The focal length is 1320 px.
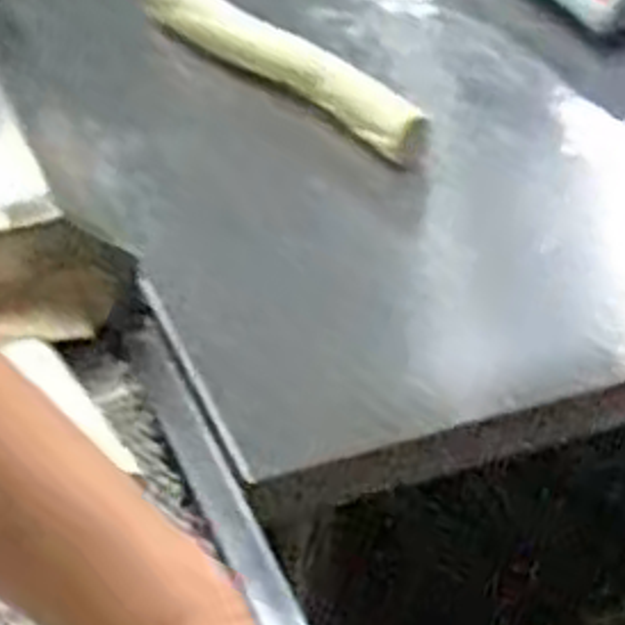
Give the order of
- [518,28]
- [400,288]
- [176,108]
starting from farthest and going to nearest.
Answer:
[518,28]
[176,108]
[400,288]

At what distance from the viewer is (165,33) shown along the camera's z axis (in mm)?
1223

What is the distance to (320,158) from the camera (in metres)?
1.118

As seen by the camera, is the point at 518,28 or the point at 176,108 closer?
the point at 176,108

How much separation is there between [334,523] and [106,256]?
17.78 inches

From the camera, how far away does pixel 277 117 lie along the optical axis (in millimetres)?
1148

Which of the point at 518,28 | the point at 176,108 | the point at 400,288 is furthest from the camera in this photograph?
the point at 518,28

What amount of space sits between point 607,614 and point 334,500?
10.95 inches

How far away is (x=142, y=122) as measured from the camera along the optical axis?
119.9 centimetres

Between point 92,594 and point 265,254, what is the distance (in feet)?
2.272

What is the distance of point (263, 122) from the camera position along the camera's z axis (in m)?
1.154

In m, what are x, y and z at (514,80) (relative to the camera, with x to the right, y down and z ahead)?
(0.201, -0.229, 1.337)

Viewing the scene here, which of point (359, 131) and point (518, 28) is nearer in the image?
point (359, 131)

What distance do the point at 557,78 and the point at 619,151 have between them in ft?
0.301

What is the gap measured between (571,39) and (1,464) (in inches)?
37.32

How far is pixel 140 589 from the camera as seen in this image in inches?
16.40

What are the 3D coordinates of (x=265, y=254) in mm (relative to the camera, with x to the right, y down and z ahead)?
(-38, -47, 1100)

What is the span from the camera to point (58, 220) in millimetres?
877

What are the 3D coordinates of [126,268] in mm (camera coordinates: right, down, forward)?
(-124, -29, 890)

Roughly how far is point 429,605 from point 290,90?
0.528 meters

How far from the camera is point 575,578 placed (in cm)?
123.3

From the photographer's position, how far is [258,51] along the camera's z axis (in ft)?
3.847
